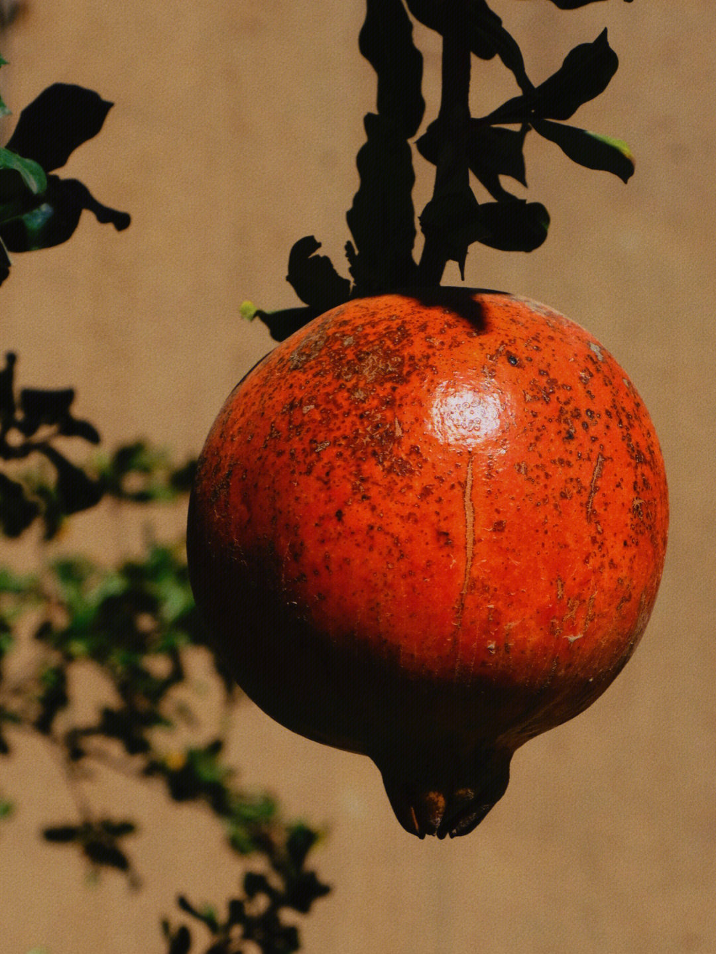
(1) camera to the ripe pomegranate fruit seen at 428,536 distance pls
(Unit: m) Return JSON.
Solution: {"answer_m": 0.259}
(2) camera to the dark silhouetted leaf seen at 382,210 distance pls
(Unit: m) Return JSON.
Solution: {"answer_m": 0.306}
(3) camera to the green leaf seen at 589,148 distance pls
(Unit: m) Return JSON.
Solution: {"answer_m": 0.292}
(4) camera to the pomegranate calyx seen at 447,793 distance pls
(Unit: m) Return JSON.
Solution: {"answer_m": 0.288}
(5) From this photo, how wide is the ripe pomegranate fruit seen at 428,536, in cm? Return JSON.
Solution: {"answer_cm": 9.5}
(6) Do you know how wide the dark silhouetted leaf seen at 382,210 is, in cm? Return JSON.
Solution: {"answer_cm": 1.3}
